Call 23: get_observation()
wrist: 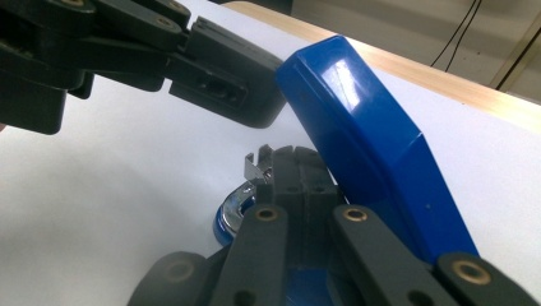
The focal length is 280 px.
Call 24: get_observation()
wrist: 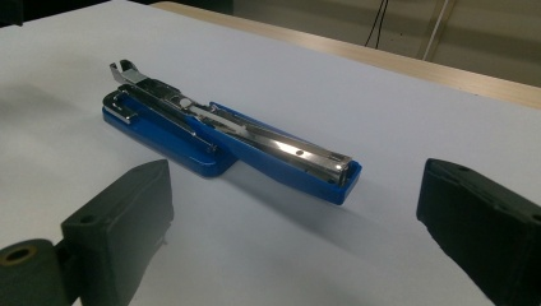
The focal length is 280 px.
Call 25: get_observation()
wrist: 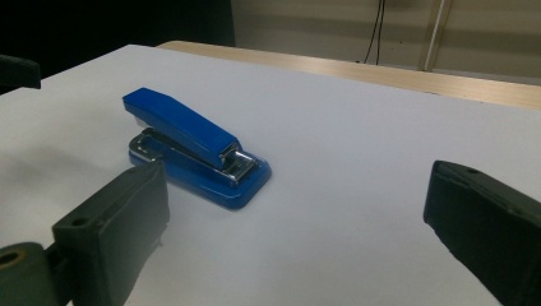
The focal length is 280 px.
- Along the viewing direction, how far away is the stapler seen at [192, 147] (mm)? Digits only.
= 206
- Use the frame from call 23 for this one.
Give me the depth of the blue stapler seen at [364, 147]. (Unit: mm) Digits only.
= 69
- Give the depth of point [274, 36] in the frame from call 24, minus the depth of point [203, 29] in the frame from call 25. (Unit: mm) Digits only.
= -700
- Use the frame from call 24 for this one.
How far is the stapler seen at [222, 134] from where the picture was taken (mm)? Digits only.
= 170
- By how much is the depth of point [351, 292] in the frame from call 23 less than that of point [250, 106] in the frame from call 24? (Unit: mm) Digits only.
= 188
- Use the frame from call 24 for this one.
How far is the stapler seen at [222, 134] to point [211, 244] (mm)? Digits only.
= 64
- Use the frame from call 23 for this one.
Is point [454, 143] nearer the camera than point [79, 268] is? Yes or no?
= no
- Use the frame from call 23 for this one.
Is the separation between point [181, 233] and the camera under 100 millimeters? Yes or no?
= no
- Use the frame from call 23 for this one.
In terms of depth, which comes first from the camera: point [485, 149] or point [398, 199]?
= point [398, 199]
